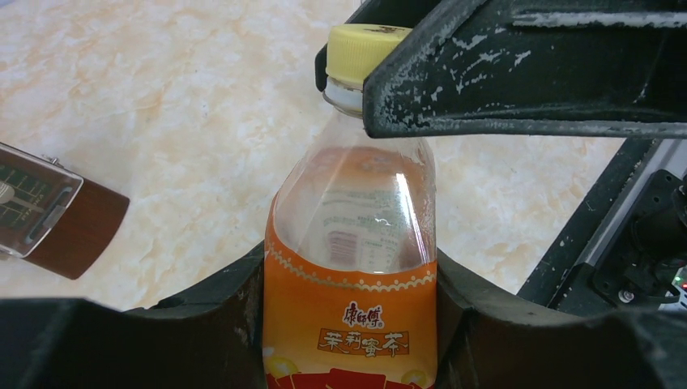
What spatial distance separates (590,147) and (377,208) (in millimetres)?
480

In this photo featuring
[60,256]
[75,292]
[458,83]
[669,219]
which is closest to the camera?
[458,83]

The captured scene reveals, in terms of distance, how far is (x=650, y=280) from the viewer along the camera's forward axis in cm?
37.9

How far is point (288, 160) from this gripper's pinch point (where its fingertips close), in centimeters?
27.4

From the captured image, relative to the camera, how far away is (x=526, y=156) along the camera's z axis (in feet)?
1.44

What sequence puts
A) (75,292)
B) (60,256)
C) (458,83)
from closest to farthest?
(458,83) → (60,256) → (75,292)

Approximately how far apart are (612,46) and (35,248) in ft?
1.28

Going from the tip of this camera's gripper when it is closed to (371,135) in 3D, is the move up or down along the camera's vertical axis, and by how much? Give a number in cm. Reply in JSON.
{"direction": "up", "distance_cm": 3.2}

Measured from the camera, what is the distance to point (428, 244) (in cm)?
9.9

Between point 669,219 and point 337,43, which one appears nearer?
point 337,43

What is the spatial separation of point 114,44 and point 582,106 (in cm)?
53.6

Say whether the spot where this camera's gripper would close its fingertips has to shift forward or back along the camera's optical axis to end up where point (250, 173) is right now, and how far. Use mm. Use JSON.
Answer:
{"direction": "forward", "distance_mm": 248}

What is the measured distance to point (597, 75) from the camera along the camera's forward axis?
78 mm

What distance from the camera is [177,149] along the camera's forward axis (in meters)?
0.40

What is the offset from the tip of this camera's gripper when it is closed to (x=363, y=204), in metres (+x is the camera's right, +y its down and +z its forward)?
(0.004, -0.017, -0.056)

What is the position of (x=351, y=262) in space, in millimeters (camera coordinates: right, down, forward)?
(1, 17, 90)

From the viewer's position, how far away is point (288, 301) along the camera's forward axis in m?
0.09

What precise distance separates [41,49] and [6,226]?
288 mm

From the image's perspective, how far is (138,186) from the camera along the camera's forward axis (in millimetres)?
379

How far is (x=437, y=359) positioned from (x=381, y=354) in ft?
0.06

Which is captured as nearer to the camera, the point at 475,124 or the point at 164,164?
the point at 475,124

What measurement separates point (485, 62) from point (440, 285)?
56 mm

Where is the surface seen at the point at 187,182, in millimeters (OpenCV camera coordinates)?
(-179, -13, 385)

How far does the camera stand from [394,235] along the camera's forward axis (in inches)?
3.63

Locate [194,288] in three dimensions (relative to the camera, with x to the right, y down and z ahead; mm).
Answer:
(-39, 23, 87)

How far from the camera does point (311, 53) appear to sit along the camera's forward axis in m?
0.47
